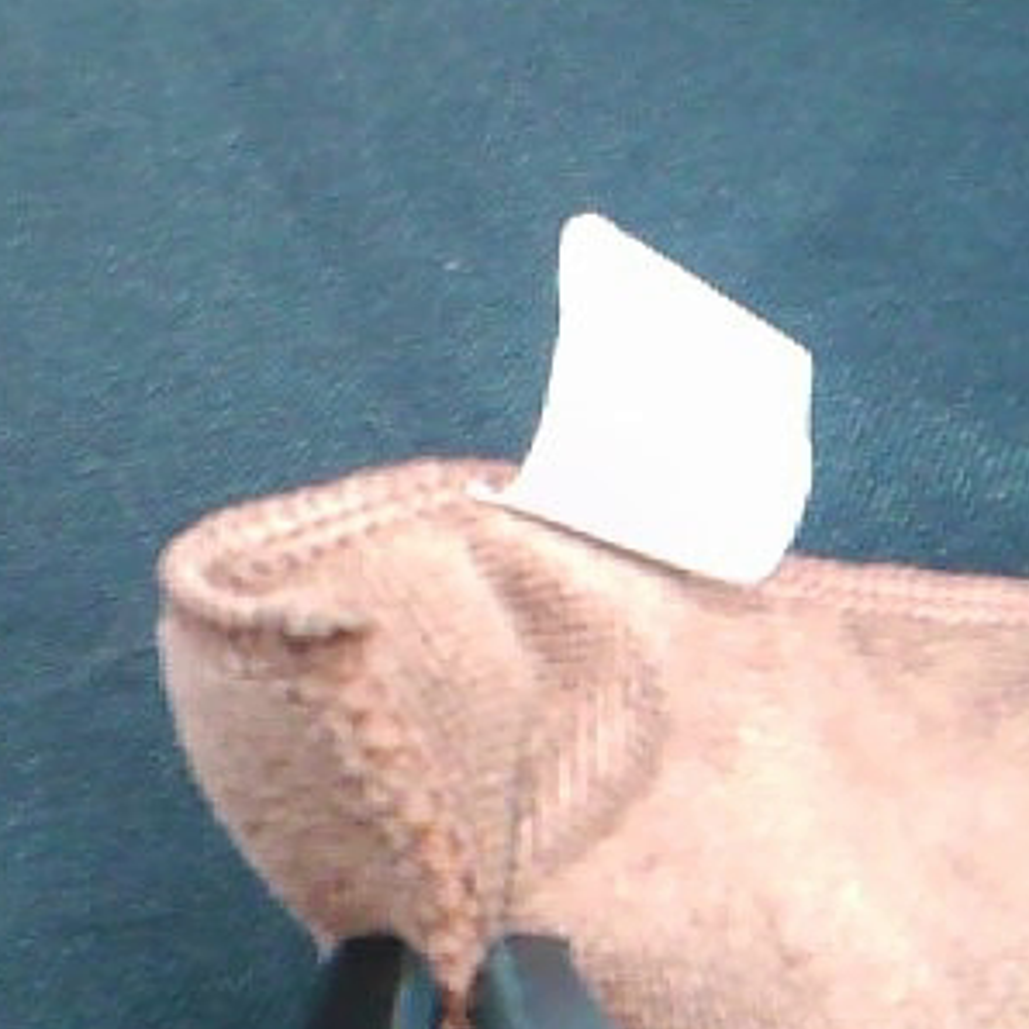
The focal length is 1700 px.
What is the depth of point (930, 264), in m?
0.31
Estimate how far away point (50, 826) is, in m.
0.23
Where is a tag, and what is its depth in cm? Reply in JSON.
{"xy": [657, 409], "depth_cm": 28.0}
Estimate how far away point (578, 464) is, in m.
0.27
